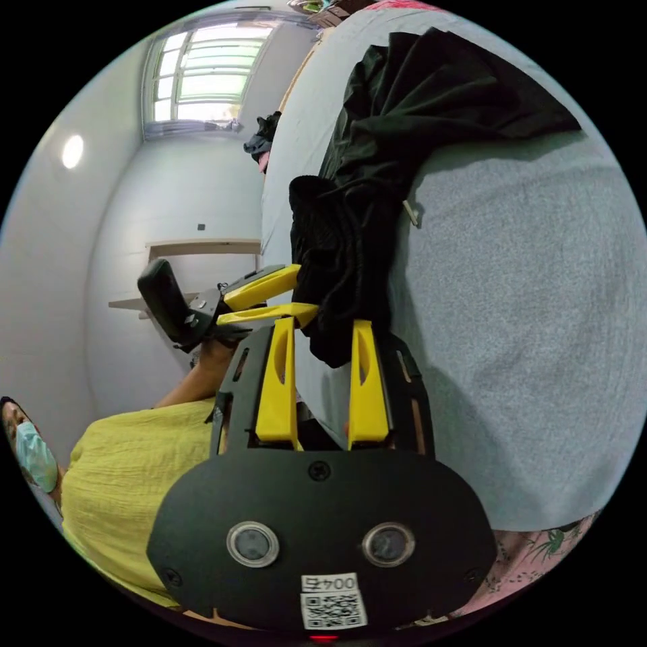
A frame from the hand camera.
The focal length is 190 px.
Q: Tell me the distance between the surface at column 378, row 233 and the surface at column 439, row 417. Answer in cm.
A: About 28.8 centimeters.
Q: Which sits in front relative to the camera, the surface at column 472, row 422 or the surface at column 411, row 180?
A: Closer: the surface at column 472, row 422
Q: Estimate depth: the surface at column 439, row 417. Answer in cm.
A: Depth: 22.4 centimeters.
